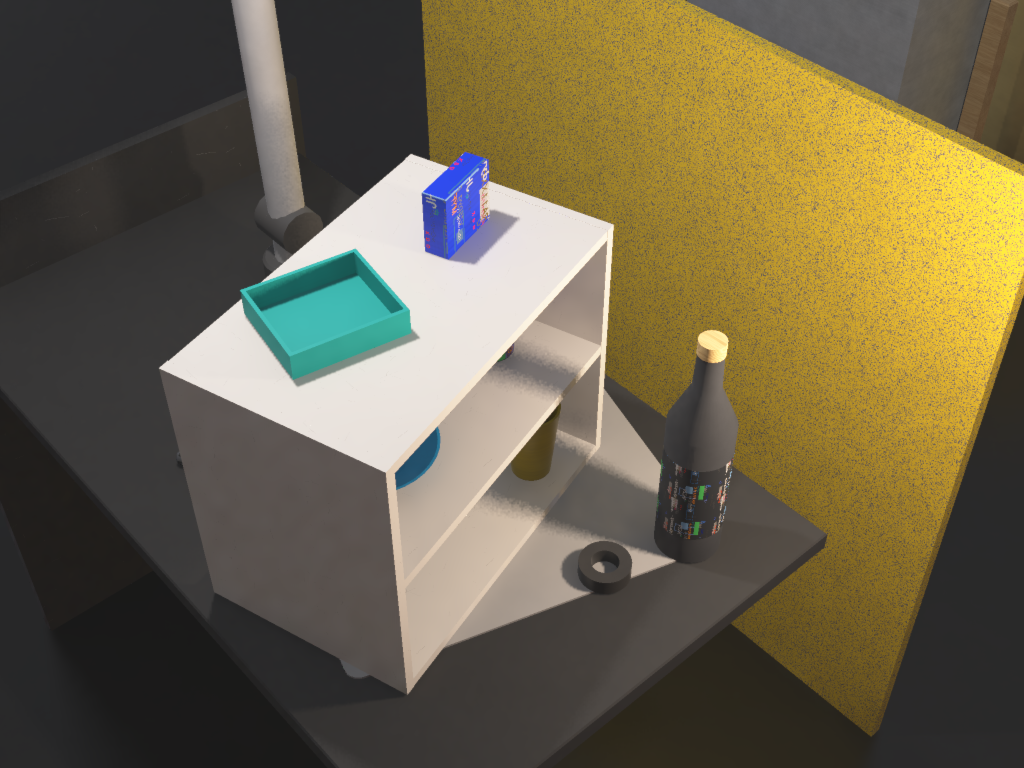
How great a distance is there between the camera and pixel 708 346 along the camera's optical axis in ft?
4.368

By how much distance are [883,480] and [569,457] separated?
50.1cm

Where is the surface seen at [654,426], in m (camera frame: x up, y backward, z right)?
(-0.053, -1.679, 0.178)

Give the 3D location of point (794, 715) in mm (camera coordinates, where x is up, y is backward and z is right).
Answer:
(-540, -2188, 460)

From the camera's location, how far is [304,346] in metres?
1.276

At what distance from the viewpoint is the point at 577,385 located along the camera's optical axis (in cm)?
158.6

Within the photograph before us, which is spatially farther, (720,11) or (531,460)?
(720,11)

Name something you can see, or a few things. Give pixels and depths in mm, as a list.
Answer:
- bottle [697,459]: 1402 mm
- box [456,205]: 1351 mm

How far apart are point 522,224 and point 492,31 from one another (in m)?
0.736

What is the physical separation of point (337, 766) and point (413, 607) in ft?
0.643

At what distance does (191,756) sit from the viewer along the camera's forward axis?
7.006ft

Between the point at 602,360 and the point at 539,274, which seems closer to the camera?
the point at 539,274

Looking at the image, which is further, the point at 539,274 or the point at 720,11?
the point at 720,11

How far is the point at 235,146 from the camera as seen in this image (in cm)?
203.5

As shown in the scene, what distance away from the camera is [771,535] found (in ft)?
5.083

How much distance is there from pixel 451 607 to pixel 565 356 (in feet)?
1.003

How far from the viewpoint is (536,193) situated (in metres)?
2.168

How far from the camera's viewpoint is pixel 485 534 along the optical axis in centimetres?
153.2
